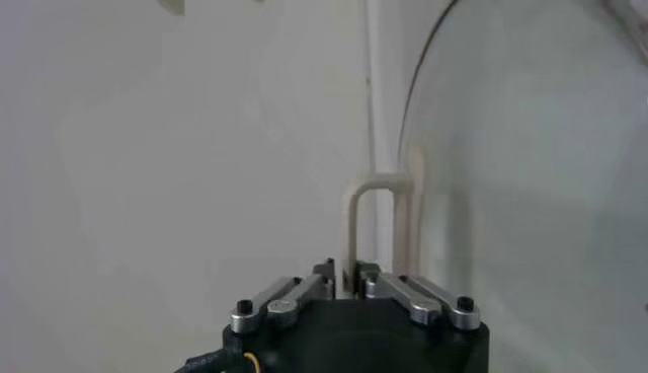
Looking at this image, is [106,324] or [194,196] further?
[106,324]

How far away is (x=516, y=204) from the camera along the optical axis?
6.43 inches

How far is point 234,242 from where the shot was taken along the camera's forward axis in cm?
57.8

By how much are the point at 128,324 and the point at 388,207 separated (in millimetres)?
517

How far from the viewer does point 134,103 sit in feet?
1.75

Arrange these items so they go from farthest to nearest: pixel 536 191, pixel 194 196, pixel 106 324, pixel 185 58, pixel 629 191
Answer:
1. pixel 106 324
2. pixel 194 196
3. pixel 185 58
4. pixel 536 191
5. pixel 629 191

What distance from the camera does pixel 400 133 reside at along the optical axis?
37.1 centimetres

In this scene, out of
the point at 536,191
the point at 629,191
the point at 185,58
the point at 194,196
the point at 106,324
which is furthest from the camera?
the point at 106,324

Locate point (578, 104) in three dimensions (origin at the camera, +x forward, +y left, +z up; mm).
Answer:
(123, -94, 32)

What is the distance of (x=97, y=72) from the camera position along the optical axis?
0.52 m

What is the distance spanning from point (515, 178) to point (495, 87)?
5.0 cm

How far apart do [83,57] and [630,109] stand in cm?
65.9

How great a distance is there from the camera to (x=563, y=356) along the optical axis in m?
0.14

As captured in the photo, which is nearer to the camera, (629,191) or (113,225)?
(629,191)

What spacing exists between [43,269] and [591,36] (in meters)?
0.78

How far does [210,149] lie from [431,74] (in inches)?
15.86

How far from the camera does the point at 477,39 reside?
7.40 inches

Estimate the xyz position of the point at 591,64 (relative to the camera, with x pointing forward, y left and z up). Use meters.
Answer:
(0.116, -0.093, 0.044)

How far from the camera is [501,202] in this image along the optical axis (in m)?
0.18

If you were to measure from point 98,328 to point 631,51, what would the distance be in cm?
77.6

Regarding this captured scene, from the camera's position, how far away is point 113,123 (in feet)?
1.76

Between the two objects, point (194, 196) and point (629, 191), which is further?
point (194, 196)

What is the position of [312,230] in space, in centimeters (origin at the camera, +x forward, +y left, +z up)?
(57.7, 2.6, -7.1)
